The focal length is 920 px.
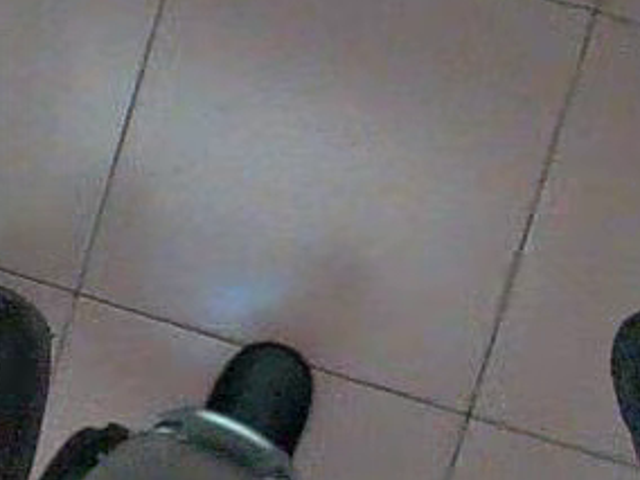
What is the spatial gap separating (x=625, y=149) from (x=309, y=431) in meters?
0.296

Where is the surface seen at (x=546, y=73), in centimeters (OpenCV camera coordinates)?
(15.6, -11.6, 65.3)

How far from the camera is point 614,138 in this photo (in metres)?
0.653

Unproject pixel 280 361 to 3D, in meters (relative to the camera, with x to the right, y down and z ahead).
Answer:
(-0.028, 0.085, 0.638)

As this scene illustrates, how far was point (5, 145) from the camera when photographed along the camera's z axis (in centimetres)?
65.1

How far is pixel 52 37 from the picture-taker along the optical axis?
2.141ft

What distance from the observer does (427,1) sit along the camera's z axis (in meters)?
0.654

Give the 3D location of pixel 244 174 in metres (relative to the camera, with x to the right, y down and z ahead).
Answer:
(-0.055, -0.046, 0.653)

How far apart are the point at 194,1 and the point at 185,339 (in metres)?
0.242

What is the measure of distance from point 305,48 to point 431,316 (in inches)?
8.27

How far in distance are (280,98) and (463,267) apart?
6.94 inches

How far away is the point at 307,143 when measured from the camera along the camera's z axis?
654 millimetres

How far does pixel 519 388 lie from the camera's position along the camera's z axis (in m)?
0.651

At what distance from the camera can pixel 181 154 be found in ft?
2.142

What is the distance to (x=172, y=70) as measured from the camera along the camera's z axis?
65.4 centimetres

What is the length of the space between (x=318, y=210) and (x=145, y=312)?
0.474ft

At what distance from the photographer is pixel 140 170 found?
2.140 feet

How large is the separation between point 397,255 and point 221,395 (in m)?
0.158
